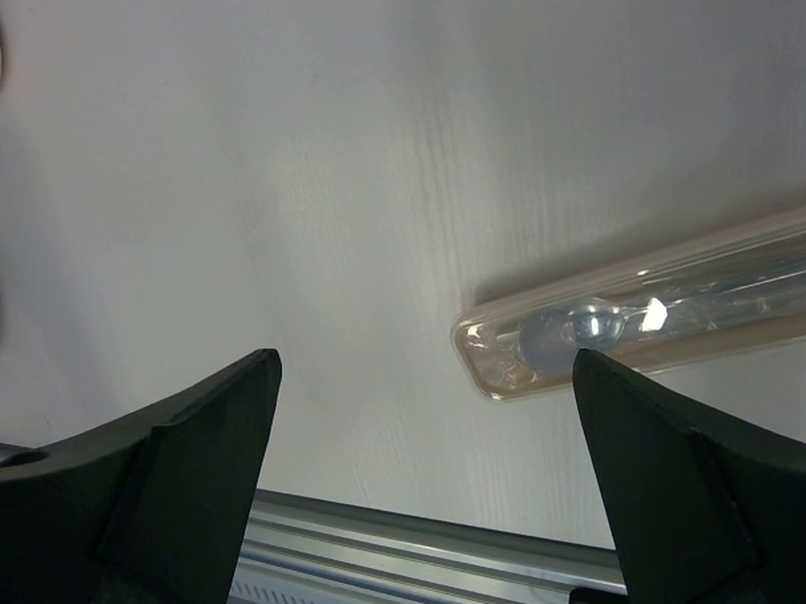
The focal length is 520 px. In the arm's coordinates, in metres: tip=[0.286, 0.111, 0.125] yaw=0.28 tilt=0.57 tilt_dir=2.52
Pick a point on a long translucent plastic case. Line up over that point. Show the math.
Long translucent plastic case: pixel (766, 282)
Where the gripper would land: (517, 237)
Offset right in the picture ≈ 0.103 m
Offset up in the picture ≈ -0.004 m
Picture right, in the arm's axes = (cos(yaw), sin(yaw)) = (cos(0.28), sin(0.28)) = (0.961, 0.276)
Picture up, in the arm's axes = (-sin(yaw), cos(yaw)) = (-0.276, 0.961)
Move = offset right × picture right + offset up × picture up = 0.103 × (0.961, 0.276) + (-0.004) × (-0.276, 0.961) = (0.100, 0.025) m
Goal = tip + move = (0.286, 0.111) + (0.100, 0.025) = (0.386, 0.136) m
Length of the move = √(0.100² + 0.025²) = 0.103 m
Lined up already (within 0.02 m)? 0.103 ≥ 0.02, so no
